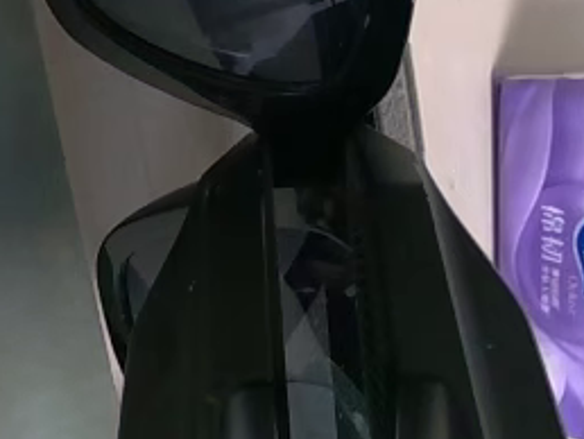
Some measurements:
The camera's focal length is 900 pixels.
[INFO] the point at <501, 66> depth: 31.3 cm.
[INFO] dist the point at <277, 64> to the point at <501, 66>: 21.5 cm.
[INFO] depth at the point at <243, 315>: 9.2 cm.
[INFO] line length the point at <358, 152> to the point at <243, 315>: 3.3 cm.
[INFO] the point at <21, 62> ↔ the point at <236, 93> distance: 4.5 cm.
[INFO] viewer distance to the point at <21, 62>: 14.2 cm.
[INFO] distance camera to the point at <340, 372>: 13.0 cm.
